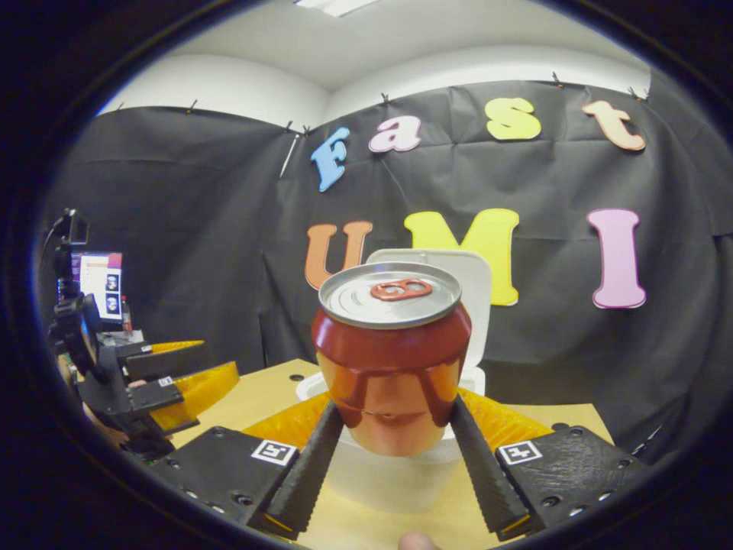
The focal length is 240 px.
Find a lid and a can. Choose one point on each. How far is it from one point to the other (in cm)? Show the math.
Lid: at (392, 295), depth ≈ 9.2 cm
Can: at (392, 325), depth ≈ 7.7 cm
Gap across the image ≈ 1.0 cm
Depth gap = 9.2 − 7.7 = 1.5 cm
Straight-line distance = √(gap across the image² + depth gap²) = √(1.0² + 1.5²) = 1.8 cm
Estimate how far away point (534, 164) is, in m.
0.566
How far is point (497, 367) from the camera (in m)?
0.616
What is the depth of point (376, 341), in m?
0.079
